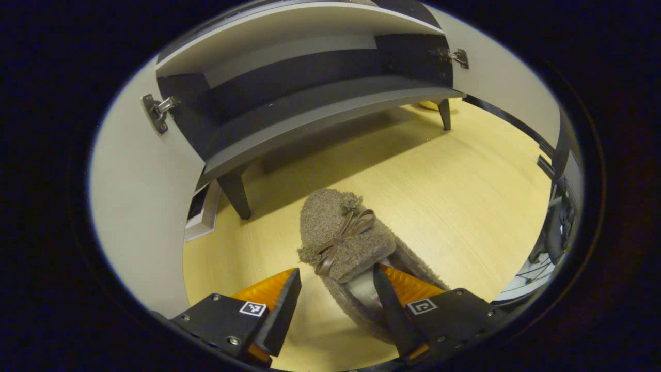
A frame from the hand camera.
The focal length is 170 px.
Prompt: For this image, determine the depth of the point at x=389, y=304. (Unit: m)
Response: I'd say 0.073 m.

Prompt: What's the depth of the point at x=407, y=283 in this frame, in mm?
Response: The point at x=407, y=283 sits about 82 mm away.

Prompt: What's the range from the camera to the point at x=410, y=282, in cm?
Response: That's 8.3 cm.

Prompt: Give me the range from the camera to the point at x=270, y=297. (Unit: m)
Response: It's 0.072 m away.

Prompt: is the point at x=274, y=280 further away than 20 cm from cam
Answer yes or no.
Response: no

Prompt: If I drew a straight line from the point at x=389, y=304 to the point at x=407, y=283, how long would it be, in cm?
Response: About 2.0 cm, straight-line.

